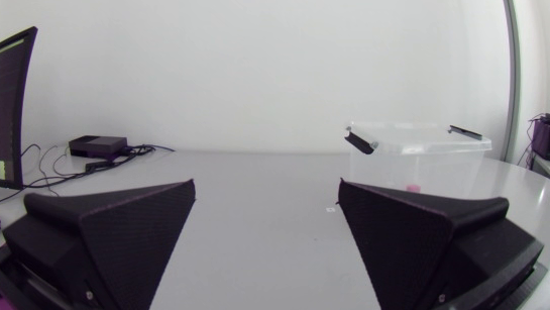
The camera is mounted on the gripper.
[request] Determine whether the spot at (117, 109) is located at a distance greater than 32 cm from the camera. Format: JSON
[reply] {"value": true}
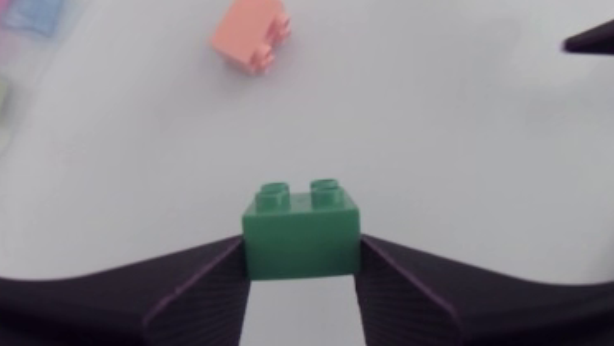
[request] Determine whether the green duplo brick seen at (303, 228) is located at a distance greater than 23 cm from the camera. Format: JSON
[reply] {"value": false}
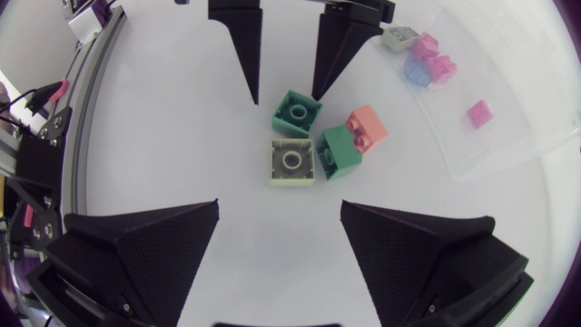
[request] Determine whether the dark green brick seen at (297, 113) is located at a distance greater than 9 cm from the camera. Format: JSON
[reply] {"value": true}
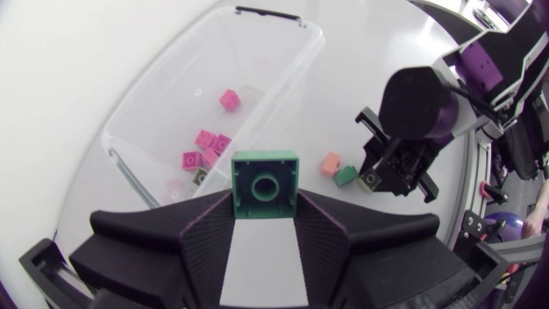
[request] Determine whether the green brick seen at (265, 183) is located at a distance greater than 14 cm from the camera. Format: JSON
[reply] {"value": false}
